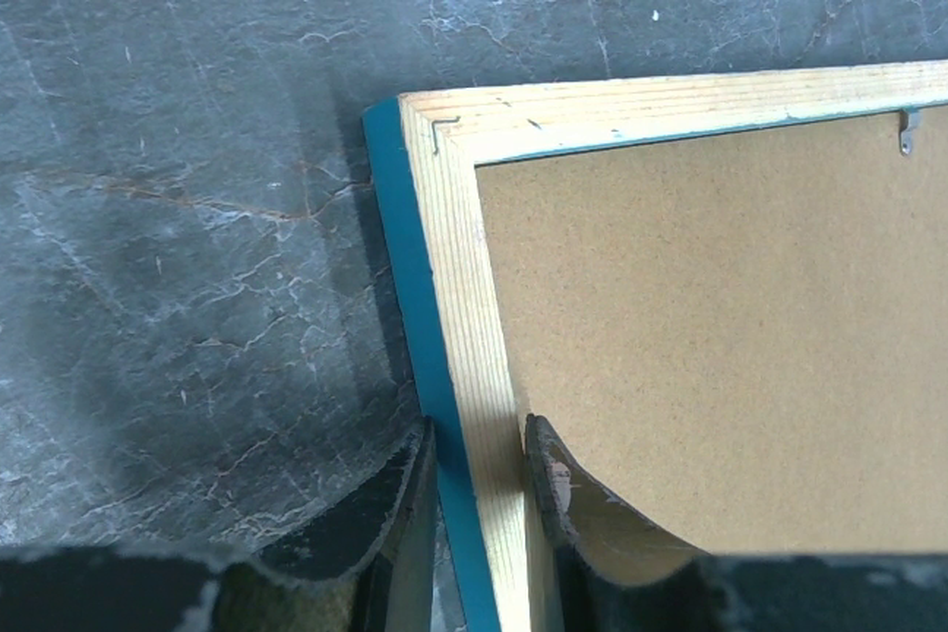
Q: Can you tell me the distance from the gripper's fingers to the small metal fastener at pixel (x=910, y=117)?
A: 209 millimeters
